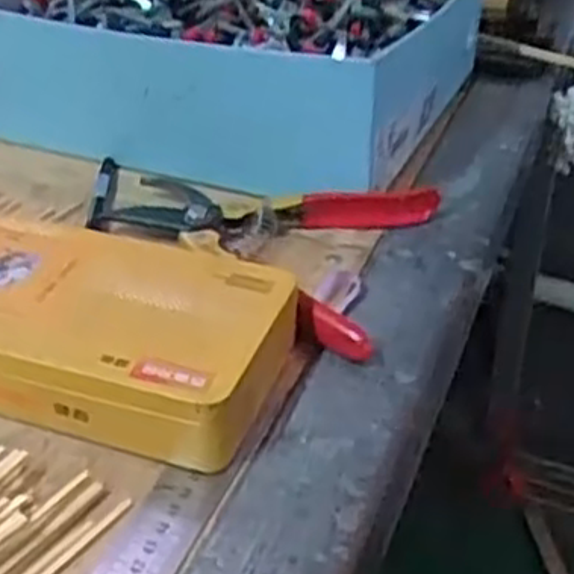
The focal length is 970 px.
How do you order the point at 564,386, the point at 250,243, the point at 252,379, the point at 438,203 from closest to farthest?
the point at 252,379
the point at 250,243
the point at 438,203
the point at 564,386

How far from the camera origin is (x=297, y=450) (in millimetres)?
420

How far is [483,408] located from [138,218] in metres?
0.77

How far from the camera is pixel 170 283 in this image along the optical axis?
17.97 inches

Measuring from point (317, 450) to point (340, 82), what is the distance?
0.22 m

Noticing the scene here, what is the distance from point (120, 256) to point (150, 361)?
0.08 metres

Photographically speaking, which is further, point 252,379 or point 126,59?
point 126,59

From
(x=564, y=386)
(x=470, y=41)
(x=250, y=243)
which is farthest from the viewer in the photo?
(x=564, y=386)

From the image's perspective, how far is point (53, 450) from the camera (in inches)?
16.44

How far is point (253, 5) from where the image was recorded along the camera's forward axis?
0.65 m

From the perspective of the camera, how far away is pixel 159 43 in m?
0.55

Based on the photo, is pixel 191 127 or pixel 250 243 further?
pixel 191 127

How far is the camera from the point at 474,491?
125.3 cm

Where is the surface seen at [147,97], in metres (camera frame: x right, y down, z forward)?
(-0.086, -0.117, 0.588)

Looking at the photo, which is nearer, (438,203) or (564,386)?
(438,203)

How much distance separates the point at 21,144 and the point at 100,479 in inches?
12.67

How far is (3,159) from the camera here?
2.083 ft

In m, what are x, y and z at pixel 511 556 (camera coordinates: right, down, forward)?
(0.269, 0.324, 1.222)

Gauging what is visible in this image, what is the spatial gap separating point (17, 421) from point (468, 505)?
0.92 meters

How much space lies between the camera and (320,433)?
431mm

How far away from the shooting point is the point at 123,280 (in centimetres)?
45.1

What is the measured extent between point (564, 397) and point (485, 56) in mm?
576

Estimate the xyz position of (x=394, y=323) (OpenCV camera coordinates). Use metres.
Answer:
(0.054, 0.018, 0.498)
